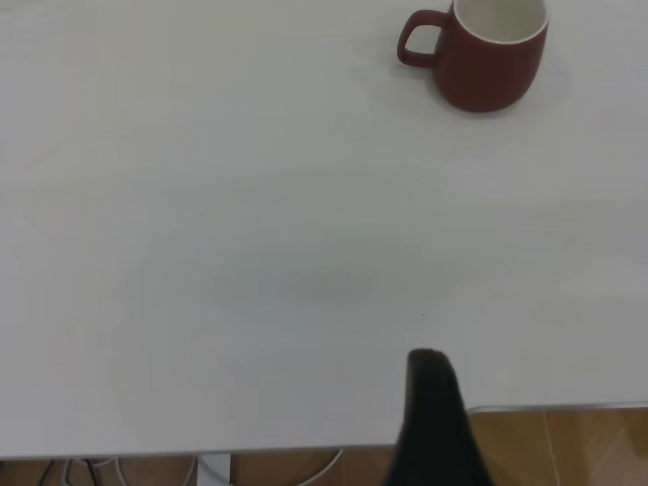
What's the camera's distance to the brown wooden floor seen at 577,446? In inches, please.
approx. 52.6 inches
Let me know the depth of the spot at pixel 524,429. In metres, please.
approx. 1.352 metres
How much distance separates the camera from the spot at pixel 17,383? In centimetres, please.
approx. 47.5 centimetres
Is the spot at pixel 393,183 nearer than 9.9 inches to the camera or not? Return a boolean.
false
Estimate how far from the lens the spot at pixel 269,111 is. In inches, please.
approx. 22.6 inches
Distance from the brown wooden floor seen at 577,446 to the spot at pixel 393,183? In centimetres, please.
approx. 104.1 centimetres
